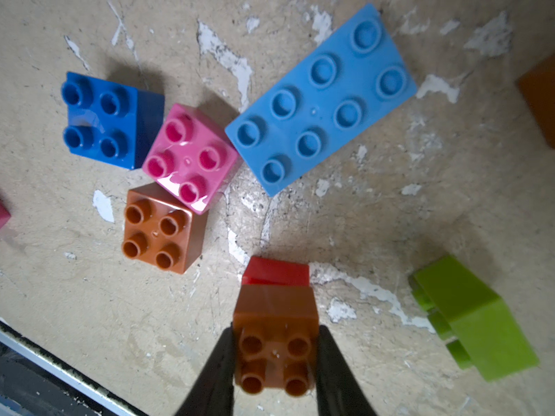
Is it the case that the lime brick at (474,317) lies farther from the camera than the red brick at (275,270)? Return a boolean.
False
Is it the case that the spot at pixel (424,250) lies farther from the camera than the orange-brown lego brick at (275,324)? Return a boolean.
True
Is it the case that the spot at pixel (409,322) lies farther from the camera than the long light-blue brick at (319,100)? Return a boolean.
True
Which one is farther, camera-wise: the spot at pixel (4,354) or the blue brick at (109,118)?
spot at pixel (4,354)
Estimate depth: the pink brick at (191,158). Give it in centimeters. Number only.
9.5
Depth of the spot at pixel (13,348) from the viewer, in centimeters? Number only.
16.8
